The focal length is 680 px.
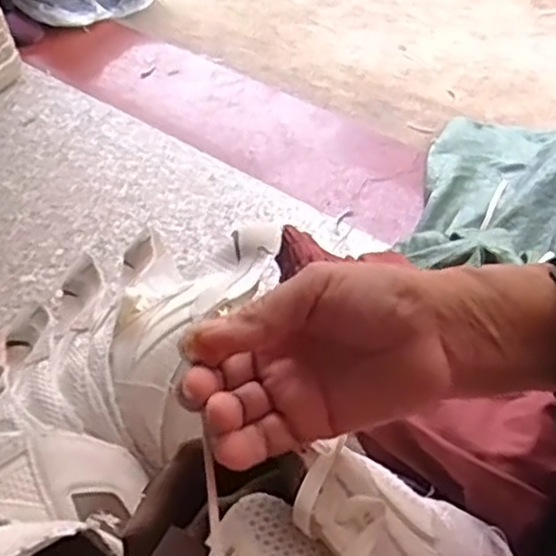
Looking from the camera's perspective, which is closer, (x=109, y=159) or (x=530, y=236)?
(x=530, y=236)

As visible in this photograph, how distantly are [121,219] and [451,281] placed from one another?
0.901 metres

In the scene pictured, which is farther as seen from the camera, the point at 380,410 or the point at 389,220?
the point at 389,220

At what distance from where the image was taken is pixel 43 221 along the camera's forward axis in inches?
45.70

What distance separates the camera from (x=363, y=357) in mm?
314

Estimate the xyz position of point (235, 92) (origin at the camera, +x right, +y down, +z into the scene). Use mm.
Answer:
(-84, -372, 1331)

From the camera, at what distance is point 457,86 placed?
1.394 meters

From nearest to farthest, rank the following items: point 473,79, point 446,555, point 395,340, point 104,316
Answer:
point 395,340 < point 446,555 < point 104,316 < point 473,79

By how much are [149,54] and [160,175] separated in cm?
37.1

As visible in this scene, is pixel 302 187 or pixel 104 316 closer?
pixel 104 316

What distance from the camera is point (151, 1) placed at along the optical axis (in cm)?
162.8

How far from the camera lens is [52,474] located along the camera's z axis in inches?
16.76

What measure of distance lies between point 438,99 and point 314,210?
0.447 m

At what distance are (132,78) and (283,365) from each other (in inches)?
47.36

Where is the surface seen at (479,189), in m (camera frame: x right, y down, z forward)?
(0.340, -0.149, 1.100)

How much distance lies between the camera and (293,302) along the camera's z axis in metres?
0.307

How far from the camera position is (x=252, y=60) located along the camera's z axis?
4.711ft

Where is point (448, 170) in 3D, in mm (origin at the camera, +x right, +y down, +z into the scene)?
(288, -180, 1101)

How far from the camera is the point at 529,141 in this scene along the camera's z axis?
3.976ft

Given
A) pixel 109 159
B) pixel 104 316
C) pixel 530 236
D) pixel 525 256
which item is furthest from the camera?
pixel 109 159

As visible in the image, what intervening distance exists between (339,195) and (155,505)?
33.79 inches

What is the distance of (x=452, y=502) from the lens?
405mm

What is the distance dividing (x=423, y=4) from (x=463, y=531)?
1558 mm
